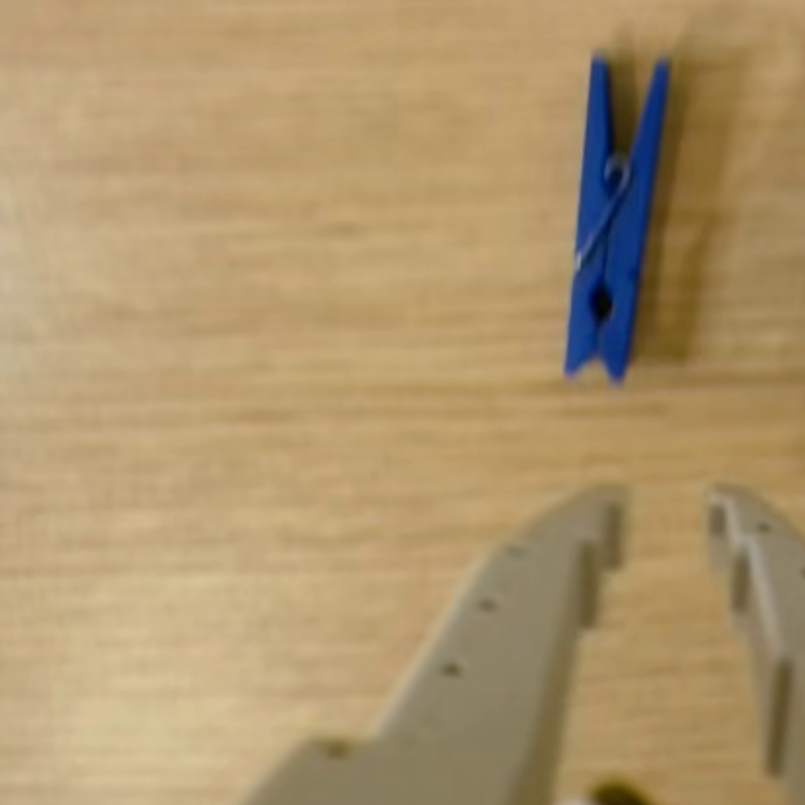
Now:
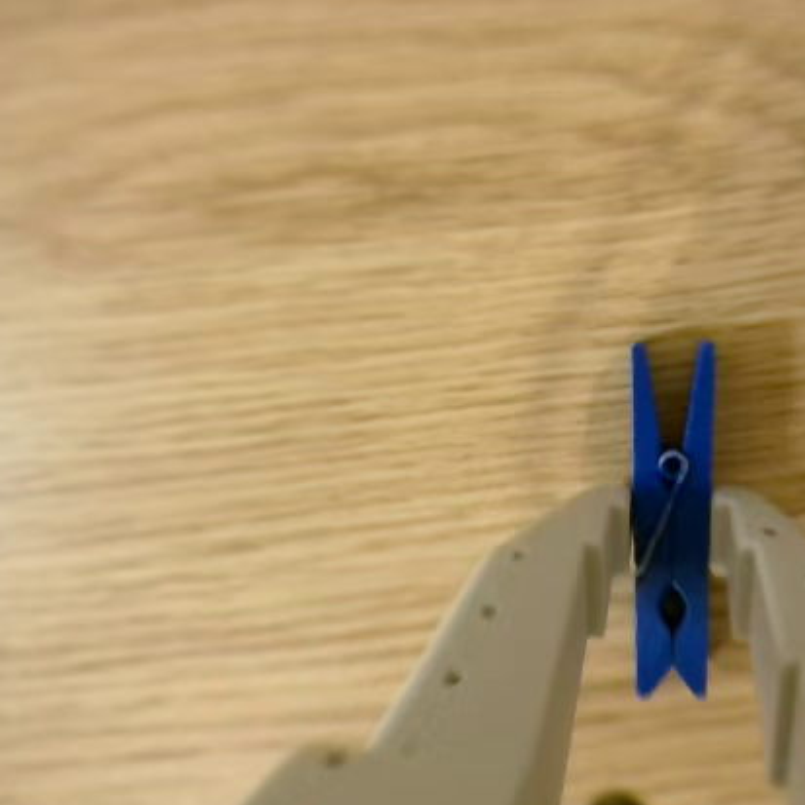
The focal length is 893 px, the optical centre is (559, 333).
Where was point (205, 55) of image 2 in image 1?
out of view
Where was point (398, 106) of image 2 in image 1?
out of view
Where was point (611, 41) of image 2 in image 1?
out of view
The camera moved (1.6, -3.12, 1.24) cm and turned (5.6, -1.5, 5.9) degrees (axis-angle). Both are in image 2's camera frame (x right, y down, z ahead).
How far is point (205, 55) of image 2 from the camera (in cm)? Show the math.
Match in image 1: out of view, so can't triangulate
Estimated depth ≈ 12.5 cm
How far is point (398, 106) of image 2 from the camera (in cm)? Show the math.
Match in image 1: out of view, so can't triangulate
Estimated depth ≈ 12.5 cm
